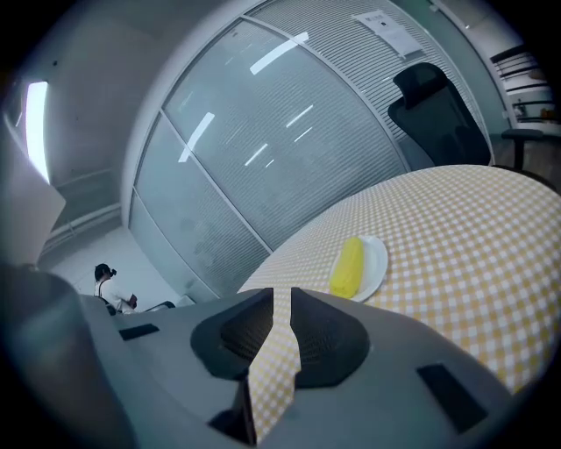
- the spot at pixel (394, 253) z-depth: 206 millimetres
- lens-to-spot at pixel (287, 104) distance: 604 millimetres
- the spot at pixel (381, 253) or the spot at pixel (279, 297) in front: the spot at pixel (381, 253)
- d(the spot at pixel (295, 119), the spot at pixel (263, 119)): 193 millimetres
- farther target (the spot at pixel (375, 281), the spot at pixel (263, 119)): the spot at pixel (263, 119)
- sensor-to-spot at pixel (295, 119) distance: 631 millimetres
